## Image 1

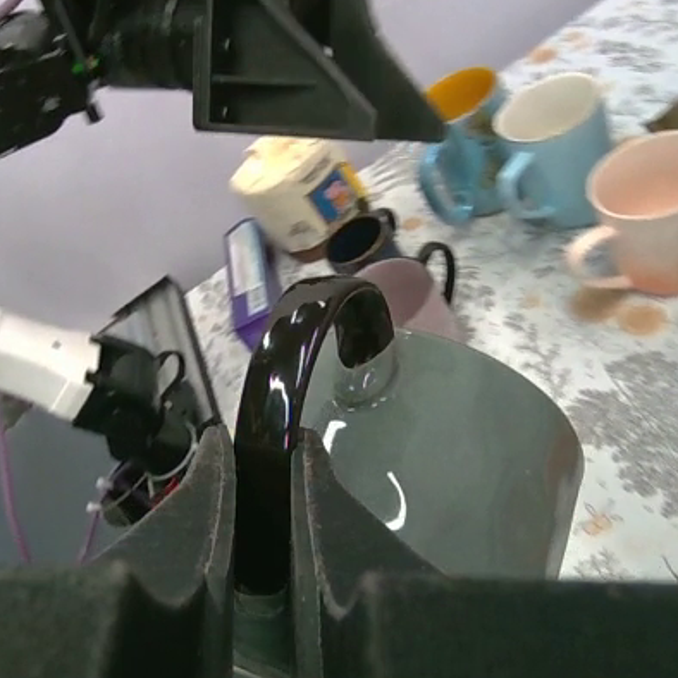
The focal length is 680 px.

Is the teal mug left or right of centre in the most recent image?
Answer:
right
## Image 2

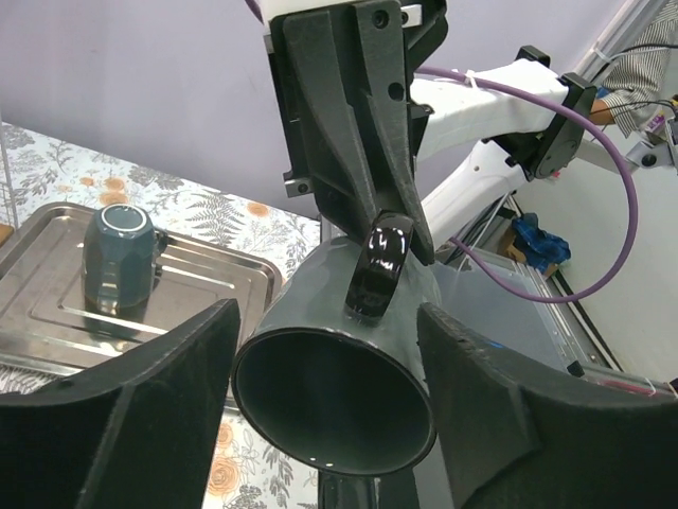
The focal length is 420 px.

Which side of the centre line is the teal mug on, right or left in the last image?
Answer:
left
